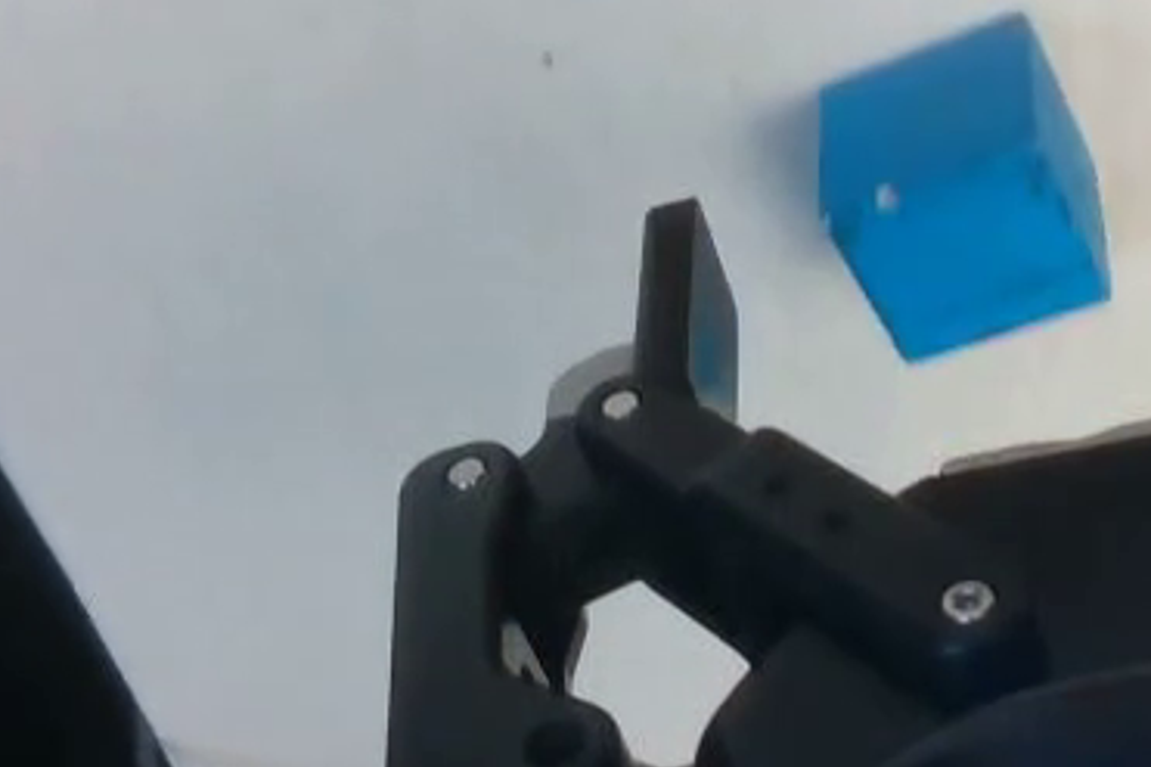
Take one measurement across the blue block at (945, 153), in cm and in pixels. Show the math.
Physical size ~ 6.5 cm
Opposite edges: (909, 57), (1010, 327)
Size in the image = sqrt((1010 - 909)**2 + (327 - 57)**2) = 288 px
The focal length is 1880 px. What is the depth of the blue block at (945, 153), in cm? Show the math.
Distance = focal length * physical size / size in the image = 1880 * 6.5 / 288 = 42.4 cm
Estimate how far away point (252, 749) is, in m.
0.628
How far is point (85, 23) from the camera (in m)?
0.430
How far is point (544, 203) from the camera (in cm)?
46.1
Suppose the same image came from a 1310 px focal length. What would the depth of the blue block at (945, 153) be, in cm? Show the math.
Distance = focal length * physical size / size in the image = 1310 * 6.5 / 288 = 29.6 cm
